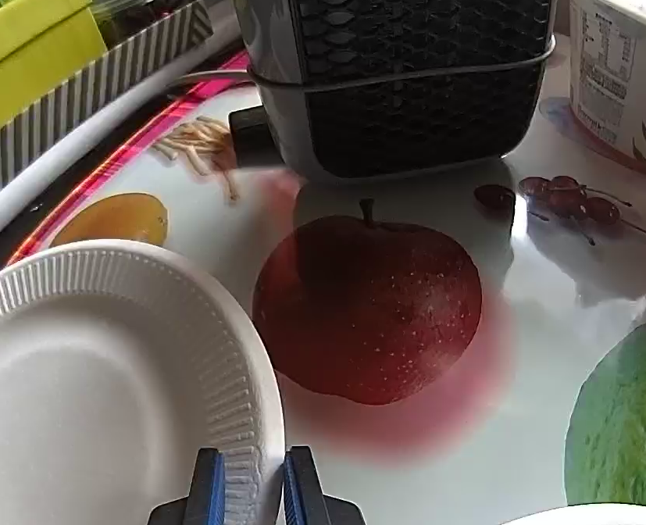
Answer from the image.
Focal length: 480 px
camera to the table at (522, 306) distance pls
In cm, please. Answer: 16.3 centimeters.
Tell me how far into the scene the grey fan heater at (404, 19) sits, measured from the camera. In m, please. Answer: 0.140 meters.
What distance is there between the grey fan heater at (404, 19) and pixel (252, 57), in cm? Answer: 5.5 centimeters.
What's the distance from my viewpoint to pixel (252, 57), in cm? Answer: 16.2 centimeters.
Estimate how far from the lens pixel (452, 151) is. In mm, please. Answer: 191 millimeters.
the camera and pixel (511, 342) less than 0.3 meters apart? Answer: Yes.
